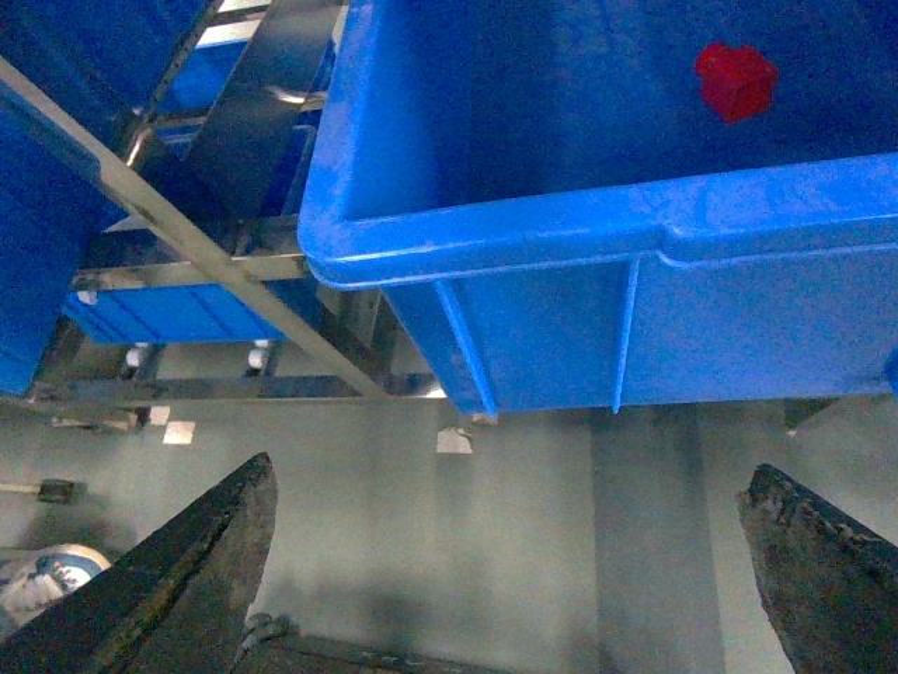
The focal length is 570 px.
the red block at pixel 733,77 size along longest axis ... 6.2 cm
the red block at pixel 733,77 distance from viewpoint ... 38.6 cm
